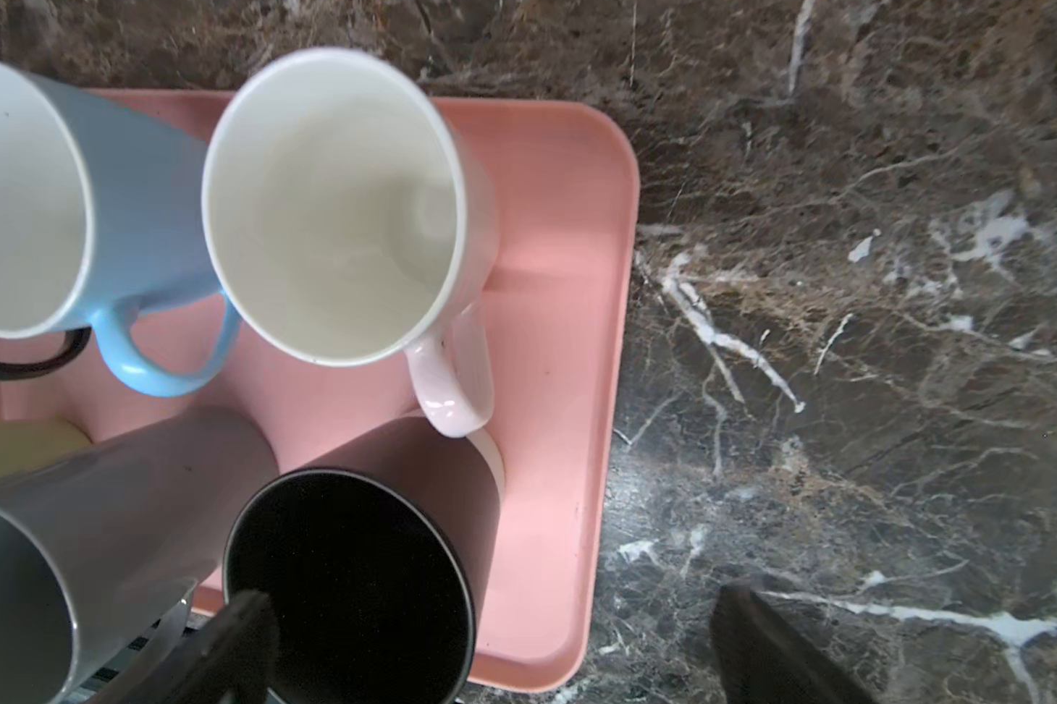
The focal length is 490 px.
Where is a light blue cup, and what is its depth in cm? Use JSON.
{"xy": [43, 184], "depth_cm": 18.9}
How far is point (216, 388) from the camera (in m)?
0.274
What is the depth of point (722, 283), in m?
0.216
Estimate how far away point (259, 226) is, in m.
0.155
